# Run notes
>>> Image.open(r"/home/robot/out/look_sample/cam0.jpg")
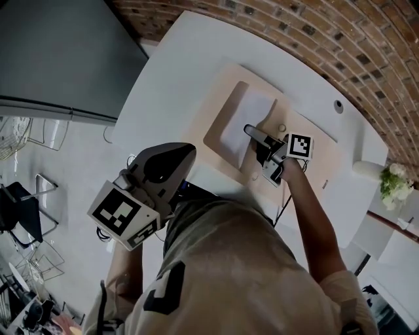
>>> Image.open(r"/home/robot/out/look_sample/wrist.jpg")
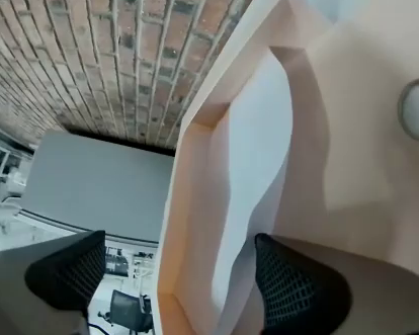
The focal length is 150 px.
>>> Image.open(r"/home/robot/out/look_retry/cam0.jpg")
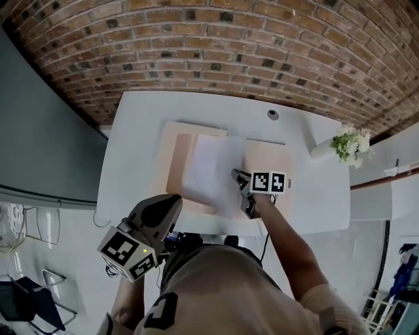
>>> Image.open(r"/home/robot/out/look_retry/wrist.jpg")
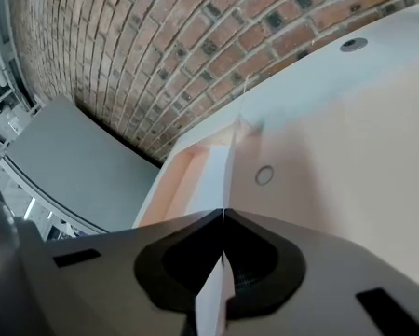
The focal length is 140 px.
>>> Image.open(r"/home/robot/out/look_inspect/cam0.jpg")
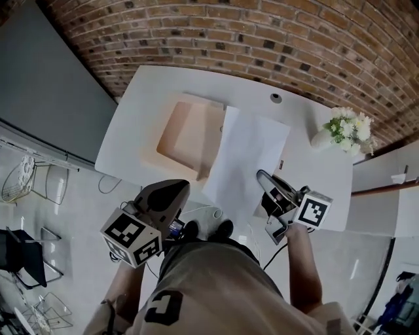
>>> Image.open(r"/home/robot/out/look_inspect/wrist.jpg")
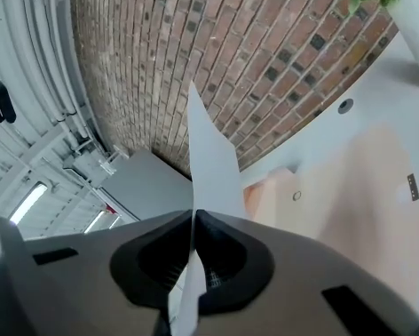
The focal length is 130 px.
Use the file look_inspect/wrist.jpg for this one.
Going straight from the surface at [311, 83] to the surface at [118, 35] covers 97.2 cm.
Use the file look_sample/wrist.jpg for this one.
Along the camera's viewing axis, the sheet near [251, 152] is 15.6 cm out.
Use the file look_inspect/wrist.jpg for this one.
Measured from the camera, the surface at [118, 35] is 43.3 cm away.
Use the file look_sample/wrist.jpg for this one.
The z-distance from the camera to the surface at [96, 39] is 24.7 cm.
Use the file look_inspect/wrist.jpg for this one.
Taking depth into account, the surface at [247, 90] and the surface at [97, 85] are 133.1 cm apart.
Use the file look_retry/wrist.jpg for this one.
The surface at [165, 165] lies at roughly 61.5 cm from the camera.
